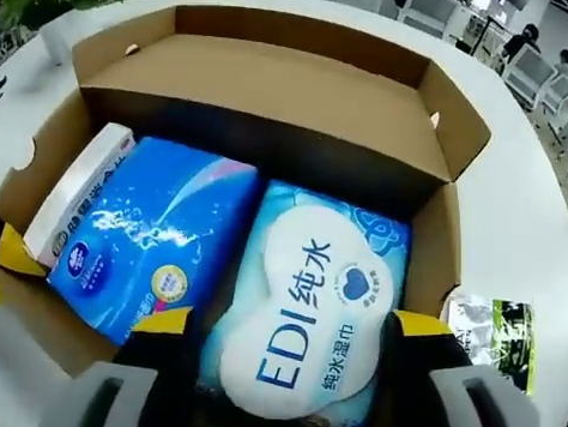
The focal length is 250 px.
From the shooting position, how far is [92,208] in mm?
131

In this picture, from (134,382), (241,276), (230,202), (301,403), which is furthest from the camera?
(230,202)

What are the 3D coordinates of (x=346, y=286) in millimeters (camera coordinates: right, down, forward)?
(31, 36, 118)

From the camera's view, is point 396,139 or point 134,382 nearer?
point 134,382

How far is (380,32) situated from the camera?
18.13 inches

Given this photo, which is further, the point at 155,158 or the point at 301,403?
the point at 155,158

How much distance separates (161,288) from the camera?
11.4 cm

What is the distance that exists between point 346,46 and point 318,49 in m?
0.031

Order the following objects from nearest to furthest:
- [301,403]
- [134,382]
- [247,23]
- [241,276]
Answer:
1. [134,382]
2. [301,403]
3. [241,276]
4. [247,23]

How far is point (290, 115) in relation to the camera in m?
0.136

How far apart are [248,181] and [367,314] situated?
0.101 meters

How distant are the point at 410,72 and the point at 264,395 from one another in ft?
0.952

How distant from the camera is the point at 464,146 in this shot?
0.120 metres

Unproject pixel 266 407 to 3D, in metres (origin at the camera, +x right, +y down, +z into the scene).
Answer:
(-0.007, 0.087, 0.088)

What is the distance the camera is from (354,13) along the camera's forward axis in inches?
20.62

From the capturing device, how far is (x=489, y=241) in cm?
21.5

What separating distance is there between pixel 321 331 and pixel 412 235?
0.267ft

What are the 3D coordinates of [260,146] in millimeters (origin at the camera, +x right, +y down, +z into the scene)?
(-14, -40, 149)

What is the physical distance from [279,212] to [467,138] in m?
0.123

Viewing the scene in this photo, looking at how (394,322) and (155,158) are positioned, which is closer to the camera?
(394,322)

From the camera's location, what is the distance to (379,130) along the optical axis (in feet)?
0.465

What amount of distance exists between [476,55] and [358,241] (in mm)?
3728

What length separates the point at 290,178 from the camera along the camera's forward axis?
0.162 m
